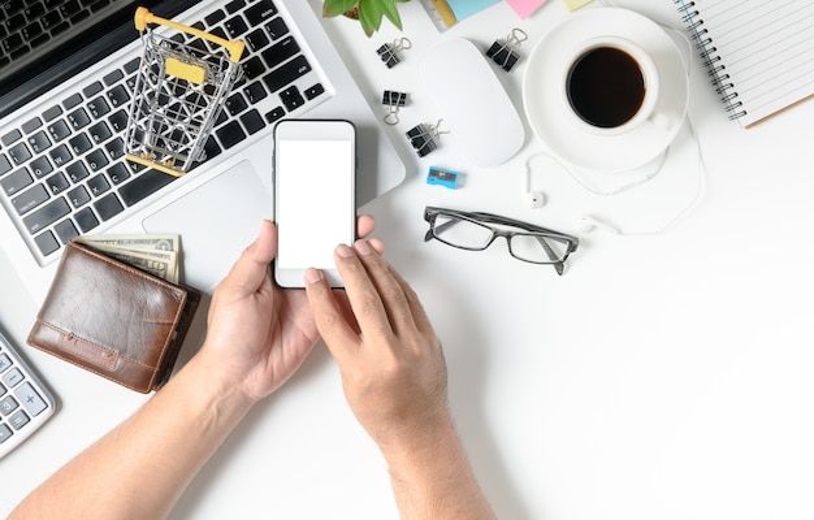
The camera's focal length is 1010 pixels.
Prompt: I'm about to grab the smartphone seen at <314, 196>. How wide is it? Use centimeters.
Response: 7 cm

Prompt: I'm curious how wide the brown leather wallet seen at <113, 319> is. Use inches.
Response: 5 in

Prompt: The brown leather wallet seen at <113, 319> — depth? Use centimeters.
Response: 87 cm

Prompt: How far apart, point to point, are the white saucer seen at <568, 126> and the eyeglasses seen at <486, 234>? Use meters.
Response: 0.12 m

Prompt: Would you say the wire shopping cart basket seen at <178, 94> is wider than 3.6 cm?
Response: yes

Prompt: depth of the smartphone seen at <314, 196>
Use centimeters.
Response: 85 cm

